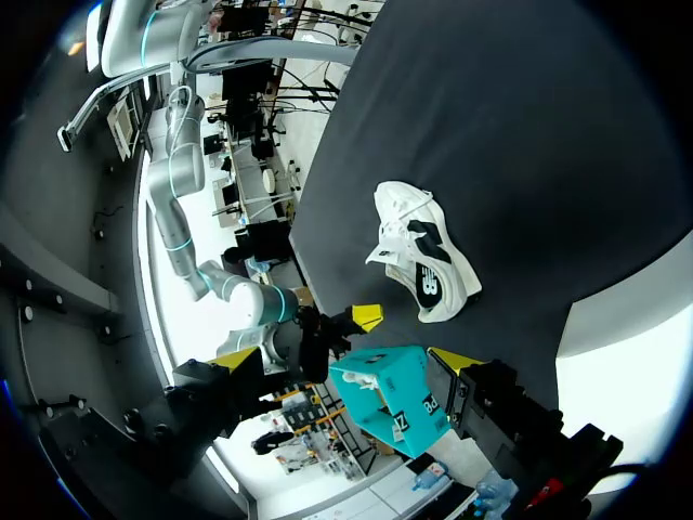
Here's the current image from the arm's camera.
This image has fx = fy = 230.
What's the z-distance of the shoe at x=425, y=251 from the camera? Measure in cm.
Its depth is about 35.7 centimetres.

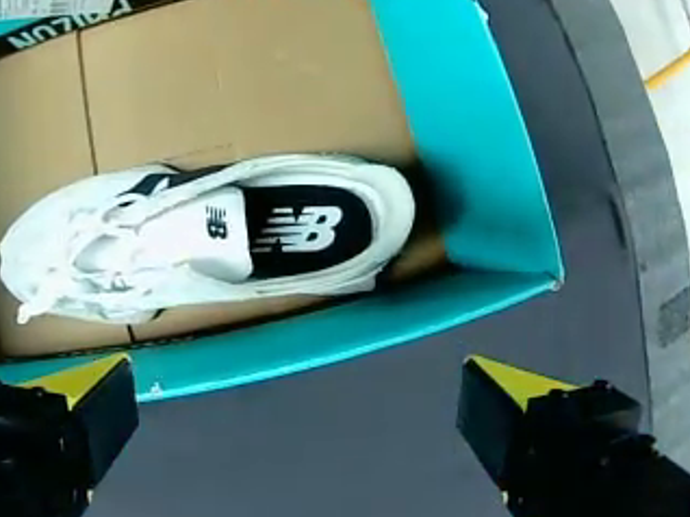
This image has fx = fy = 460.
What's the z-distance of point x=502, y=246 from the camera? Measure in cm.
Its depth is about 25.9 centimetres.

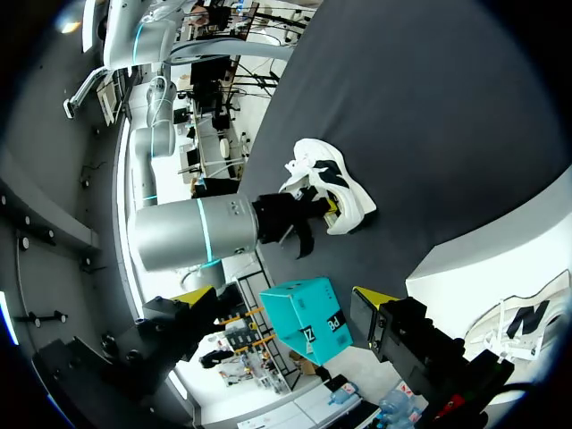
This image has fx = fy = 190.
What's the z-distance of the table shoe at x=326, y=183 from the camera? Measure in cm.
Its depth is about 38.9 centimetres.

